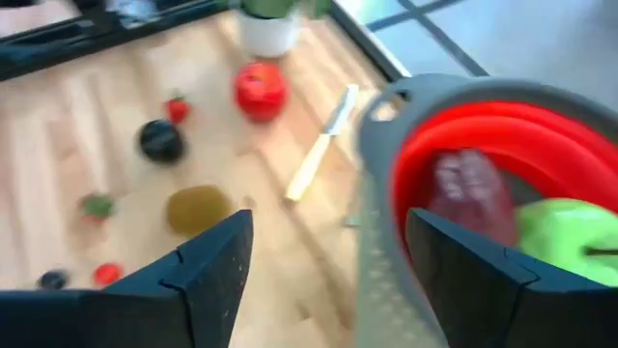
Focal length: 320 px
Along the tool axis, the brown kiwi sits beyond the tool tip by 22 cm.
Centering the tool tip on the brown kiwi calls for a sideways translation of 13 cm to the left.
